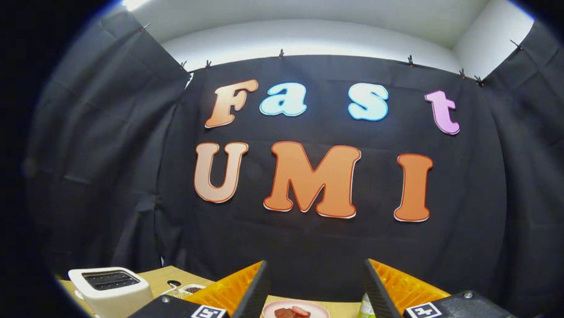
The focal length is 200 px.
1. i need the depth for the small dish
516 mm from the camera.
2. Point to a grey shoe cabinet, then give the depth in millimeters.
I'd need a view that shows the grey shoe cabinet, and this one doesn't.
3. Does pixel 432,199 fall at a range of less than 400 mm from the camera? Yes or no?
No.
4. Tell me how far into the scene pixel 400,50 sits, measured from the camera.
Close to 1149 mm.
